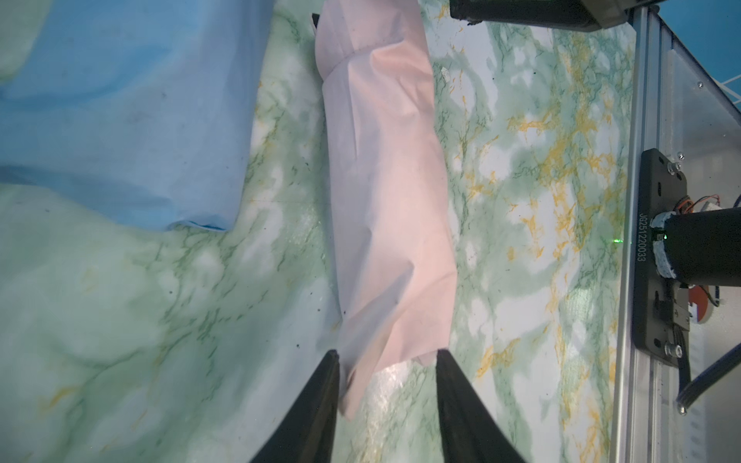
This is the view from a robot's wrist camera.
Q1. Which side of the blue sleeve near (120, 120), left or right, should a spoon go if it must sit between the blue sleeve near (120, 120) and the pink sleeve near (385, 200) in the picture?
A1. Right.

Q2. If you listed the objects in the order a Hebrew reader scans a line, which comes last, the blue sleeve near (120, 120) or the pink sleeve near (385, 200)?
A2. The blue sleeve.

